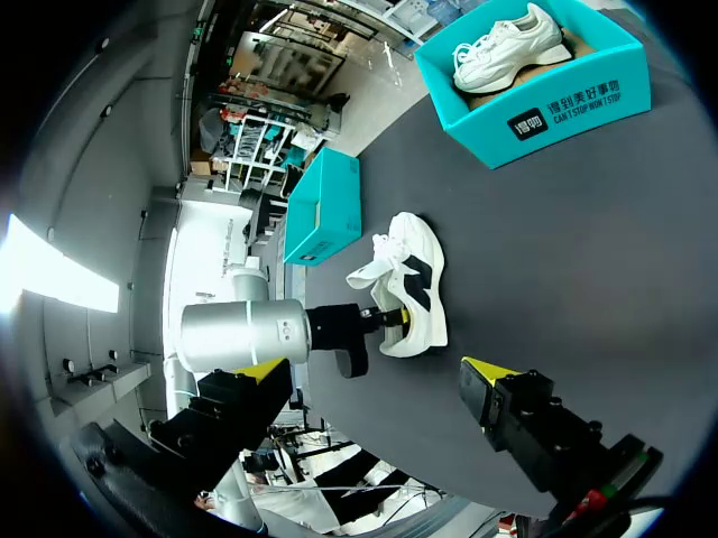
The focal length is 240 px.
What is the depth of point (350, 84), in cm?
288.1
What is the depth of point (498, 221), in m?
0.351
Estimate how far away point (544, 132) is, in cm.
23.8
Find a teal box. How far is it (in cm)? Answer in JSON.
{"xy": [325, 202], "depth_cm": 63.0}
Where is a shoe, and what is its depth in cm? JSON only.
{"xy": [405, 269], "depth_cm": 41.2}
